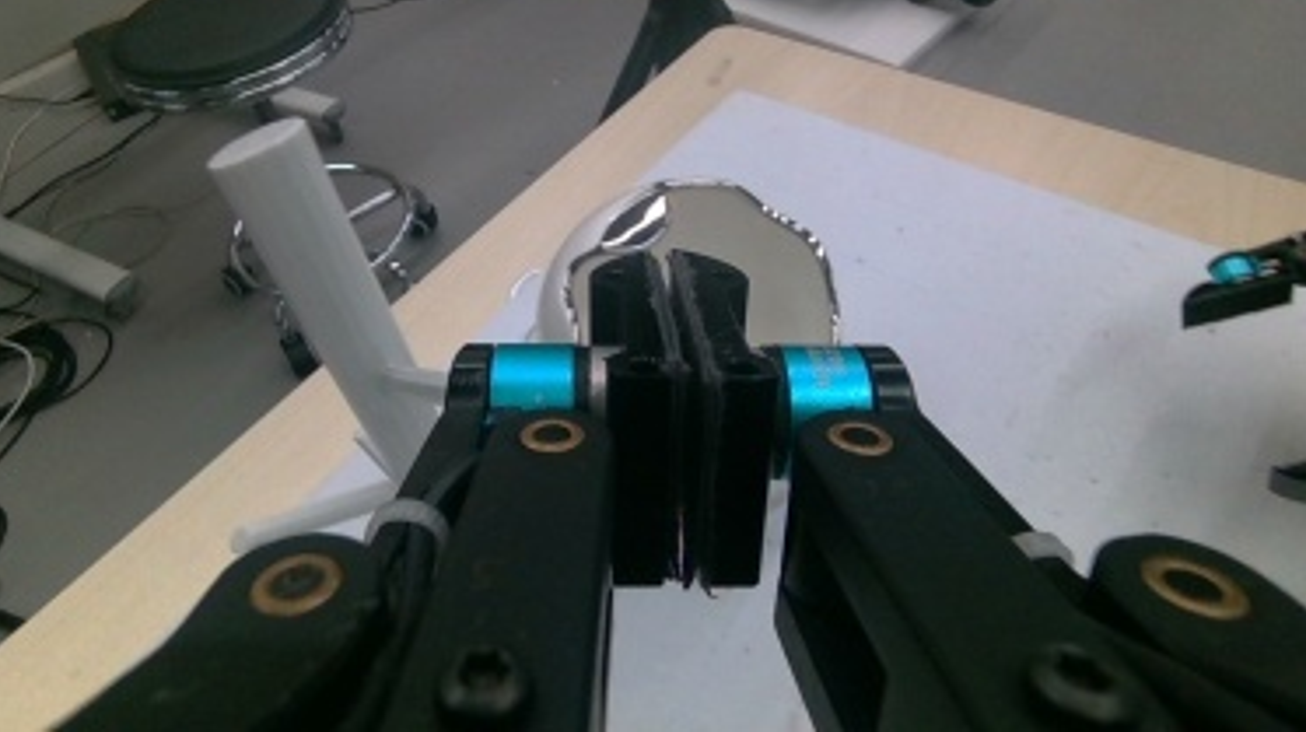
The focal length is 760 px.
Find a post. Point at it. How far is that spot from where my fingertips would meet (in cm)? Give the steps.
Where the fingertips would meet: pixel (660, 362), depth ≈ 11.4 cm
Post: pixel (309, 271), depth ≈ 16.2 cm
Ahead = object depth − fingertip depth = 16.2 − 11.4 = 4.8 cm
Right of the fingertips ≈ -7.0 cm
Down from the fingertips ≈ -1.6 cm
Total distance = √(ahead² + right² + down²) = √(4.8² + (-7.0)² + (-1.6)²) = 8.6 cm
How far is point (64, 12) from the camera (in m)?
1.498
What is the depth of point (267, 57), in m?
0.937
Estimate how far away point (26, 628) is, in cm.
37.1
